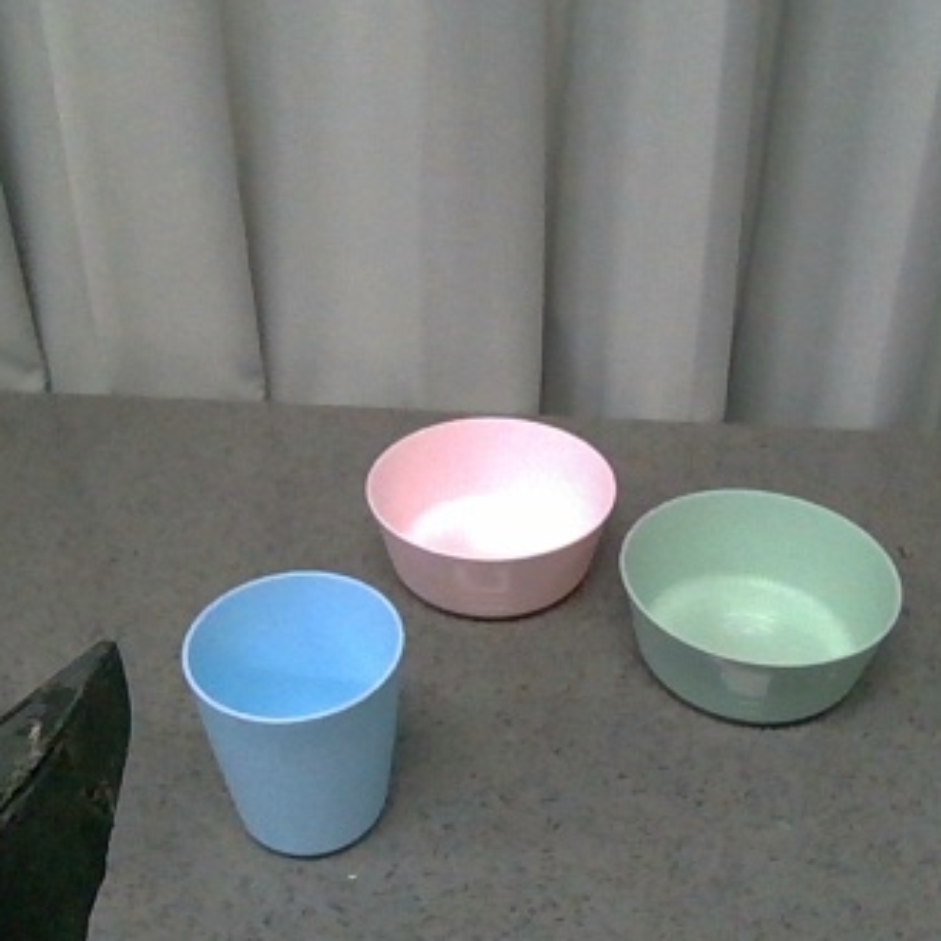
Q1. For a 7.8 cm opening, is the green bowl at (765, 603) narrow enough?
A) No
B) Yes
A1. A

